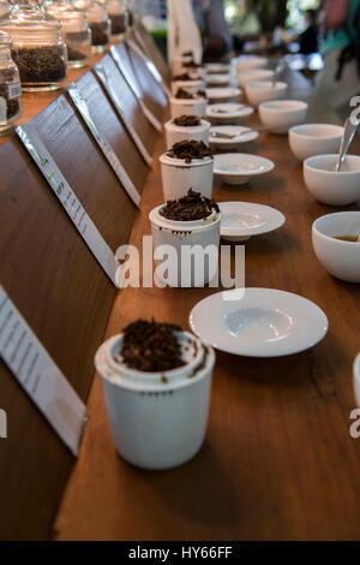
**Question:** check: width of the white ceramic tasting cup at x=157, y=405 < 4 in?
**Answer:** Yep

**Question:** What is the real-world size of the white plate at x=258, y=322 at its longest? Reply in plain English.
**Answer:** That's around 4 in.

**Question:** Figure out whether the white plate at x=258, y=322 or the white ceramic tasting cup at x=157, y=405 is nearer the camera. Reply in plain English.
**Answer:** The nearer one is the white ceramic tasting cup.

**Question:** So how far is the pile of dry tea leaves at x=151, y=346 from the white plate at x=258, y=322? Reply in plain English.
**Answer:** Around 6 in.

